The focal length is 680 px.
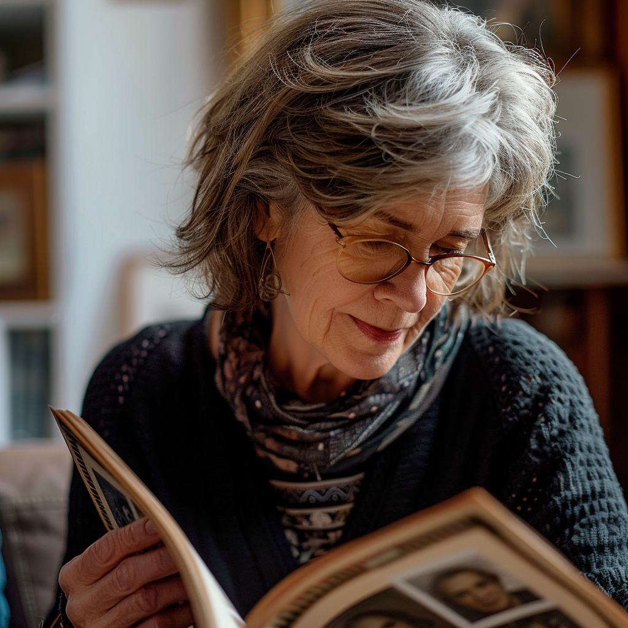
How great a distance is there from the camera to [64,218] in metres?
2.38

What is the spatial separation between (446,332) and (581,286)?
182cm

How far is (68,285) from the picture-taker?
2.43m

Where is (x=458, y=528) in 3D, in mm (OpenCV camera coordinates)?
(97, 145, 460)

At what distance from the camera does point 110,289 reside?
8.38 feet

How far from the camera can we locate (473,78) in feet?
2.66

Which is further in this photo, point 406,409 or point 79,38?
point 79,38

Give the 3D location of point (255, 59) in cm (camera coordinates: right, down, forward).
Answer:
(-8, -34, 92)

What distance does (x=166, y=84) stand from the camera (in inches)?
100

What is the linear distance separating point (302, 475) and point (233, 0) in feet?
6.62

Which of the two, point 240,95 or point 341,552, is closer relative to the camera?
point 341,552

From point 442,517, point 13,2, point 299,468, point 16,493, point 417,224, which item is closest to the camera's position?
point 442,517

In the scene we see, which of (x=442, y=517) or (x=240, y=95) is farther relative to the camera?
(x=240, y=95)

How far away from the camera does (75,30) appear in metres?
2.44

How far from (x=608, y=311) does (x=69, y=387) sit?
2.06 m

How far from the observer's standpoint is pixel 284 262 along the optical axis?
0.93 meters

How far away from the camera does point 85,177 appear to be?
8.11 ft

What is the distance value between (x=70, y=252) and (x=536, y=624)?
2214 mm

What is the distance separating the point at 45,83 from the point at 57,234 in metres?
0.55

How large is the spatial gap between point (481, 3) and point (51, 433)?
2295 mm

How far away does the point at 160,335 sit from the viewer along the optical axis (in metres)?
1.19

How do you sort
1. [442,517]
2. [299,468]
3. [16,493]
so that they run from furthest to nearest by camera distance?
1. [16,493]
2. [299,468]
3. [442,517]

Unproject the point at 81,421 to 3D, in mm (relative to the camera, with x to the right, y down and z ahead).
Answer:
(-220, 102, 645)
